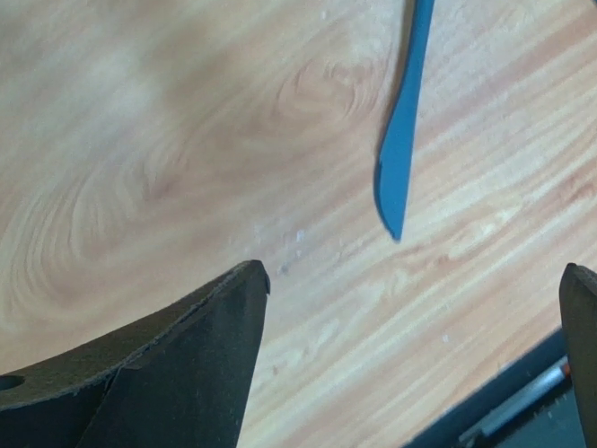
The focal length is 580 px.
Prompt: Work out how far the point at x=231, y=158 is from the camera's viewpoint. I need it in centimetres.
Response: about 22.6 centimeters

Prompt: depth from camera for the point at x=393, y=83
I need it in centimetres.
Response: about 22.1 centimeters

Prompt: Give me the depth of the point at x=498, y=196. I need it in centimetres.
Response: about 24.4 centimeters

